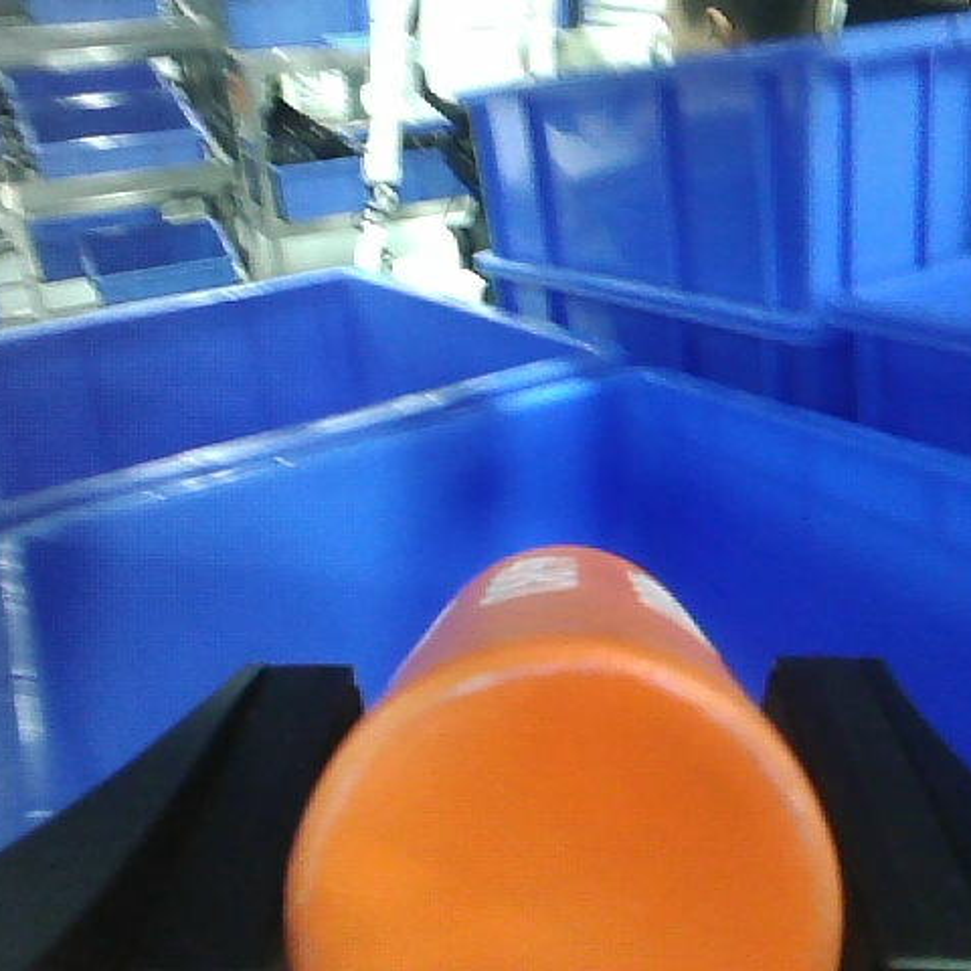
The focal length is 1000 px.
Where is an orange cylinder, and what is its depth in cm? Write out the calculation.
Location: (565, 793)
Opposite edges: (332, 759), (793, 759)
Apparent size = 793 - 332 = 461 px
True size: about 3.9 cm
Depth = focal length * true size / apparent size = 1000 * 3.9 / 461 = 8.5 cm
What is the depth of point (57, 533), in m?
0.41
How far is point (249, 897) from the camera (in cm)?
8.1
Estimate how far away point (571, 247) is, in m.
0.81
